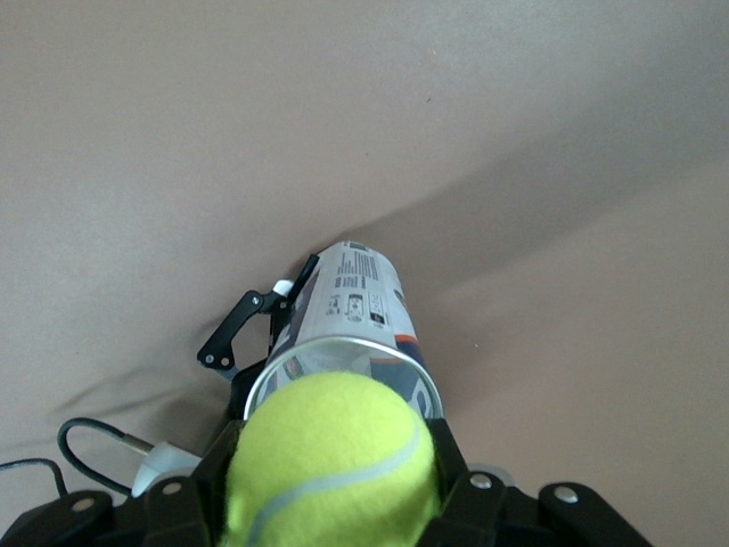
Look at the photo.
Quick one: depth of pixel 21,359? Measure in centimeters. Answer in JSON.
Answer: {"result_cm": 39.1}
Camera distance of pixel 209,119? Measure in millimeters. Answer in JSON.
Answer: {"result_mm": 326}
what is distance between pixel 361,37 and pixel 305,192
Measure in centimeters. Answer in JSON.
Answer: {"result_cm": 11.7}
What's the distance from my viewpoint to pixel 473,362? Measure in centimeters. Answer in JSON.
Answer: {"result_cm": 39.3}
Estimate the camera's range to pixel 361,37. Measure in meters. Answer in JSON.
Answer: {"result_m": 0.308}
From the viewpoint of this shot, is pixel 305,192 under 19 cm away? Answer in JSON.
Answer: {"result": false}
